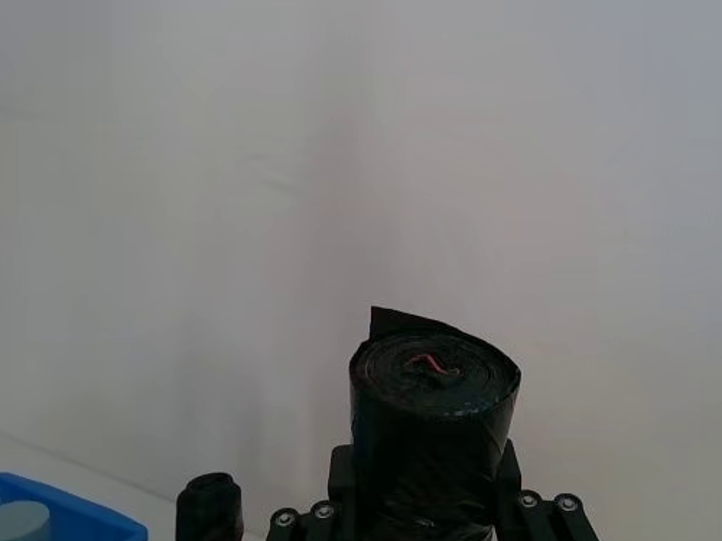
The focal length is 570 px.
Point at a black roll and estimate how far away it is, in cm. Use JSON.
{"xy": [432, 387], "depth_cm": 14.1}
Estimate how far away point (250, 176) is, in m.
0.507
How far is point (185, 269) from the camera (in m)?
0.549
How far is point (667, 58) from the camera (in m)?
0.371
